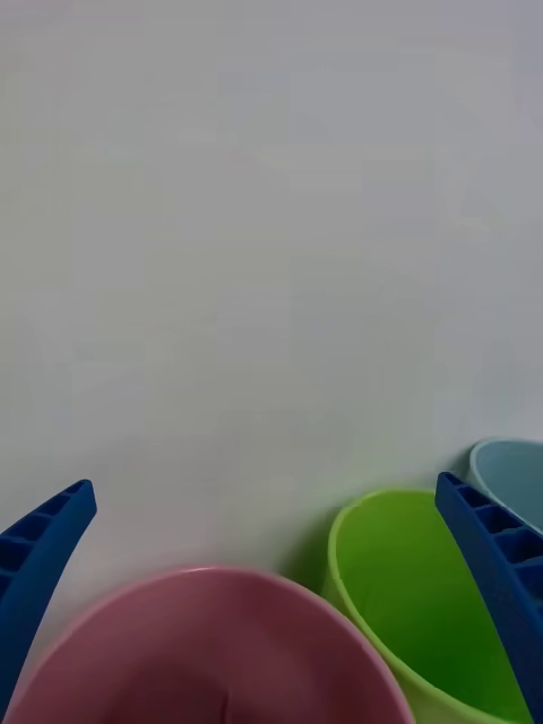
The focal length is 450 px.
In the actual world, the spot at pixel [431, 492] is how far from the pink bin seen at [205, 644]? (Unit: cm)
19.6
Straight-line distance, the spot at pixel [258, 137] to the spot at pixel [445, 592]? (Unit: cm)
34.6
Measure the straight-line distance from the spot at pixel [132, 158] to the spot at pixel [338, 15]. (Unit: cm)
10.4
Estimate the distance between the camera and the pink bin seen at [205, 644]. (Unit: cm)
25.1
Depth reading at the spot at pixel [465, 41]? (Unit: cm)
21.6
